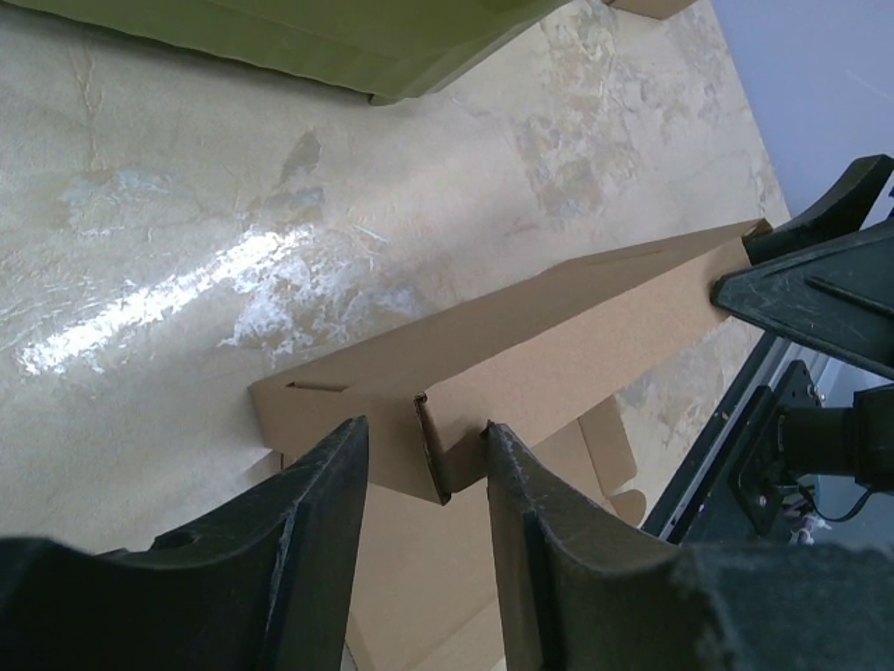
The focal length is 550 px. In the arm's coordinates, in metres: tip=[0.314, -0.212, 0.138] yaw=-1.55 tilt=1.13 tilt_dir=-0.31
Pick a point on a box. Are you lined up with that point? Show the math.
Box: pixel (535, 357)
Where the gripper would land if lowered vertically: (426, 429)
Gap right in the image ~ 0.035 m
Gap up in the image ~ 0.023 m
Image right, in the arm's axes = (cos(yaw), sin(yaw)) = (cos(-1.55), sin(-1.55)) = (0.021, -1.000)
Image up, in the arm's axes = (-sin(yaw), cos(yaw)) = (1.000, 0.021)
Move = gap right * image right + gap up * image up = 0.035 * (0.021, -1.000) + 0.023 * (1.000, 0.021) = (0.024, -0.035) m
Goal = tip + move = (0.314, -0.212) + (0.024, -0.035) = (0.338, -0.247) m
Length of the move = sqrt(0.024**2 + (-0.035)**2) = 0.042 m
Lined up (within 0.02 m)? 0.042 >= 0.02, so no
